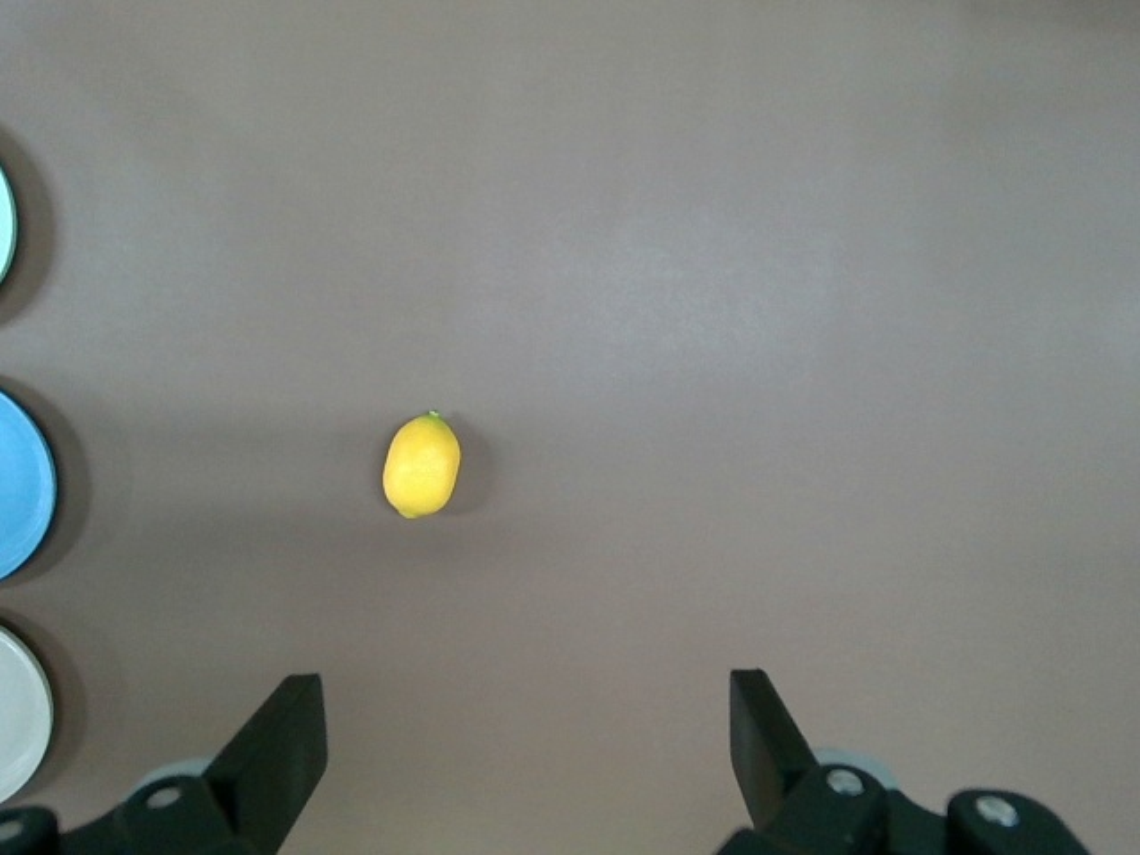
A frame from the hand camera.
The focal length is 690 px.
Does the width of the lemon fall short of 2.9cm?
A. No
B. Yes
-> A
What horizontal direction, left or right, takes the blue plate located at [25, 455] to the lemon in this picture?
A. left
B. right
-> B
